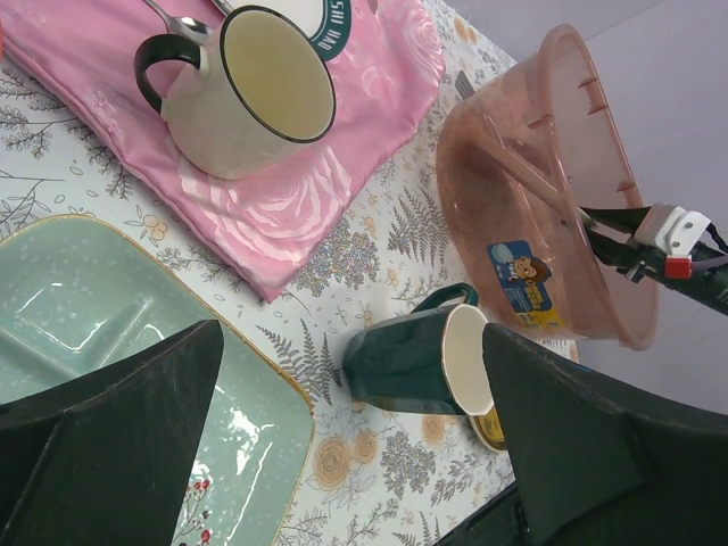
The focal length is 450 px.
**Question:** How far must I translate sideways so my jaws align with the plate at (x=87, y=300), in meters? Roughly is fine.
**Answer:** 0.14 meters to the left

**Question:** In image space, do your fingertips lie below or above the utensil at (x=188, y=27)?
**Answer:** below

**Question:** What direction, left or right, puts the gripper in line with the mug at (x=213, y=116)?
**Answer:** left

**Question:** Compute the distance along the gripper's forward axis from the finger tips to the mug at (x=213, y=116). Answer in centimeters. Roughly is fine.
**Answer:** 17 centimeters

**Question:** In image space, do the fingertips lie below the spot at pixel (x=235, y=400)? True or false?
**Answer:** false

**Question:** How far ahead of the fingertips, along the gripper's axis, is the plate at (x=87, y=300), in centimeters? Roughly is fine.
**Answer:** 6 centimeters

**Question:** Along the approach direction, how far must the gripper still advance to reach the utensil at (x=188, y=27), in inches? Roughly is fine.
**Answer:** 11 inches

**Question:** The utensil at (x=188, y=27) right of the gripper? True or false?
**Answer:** false

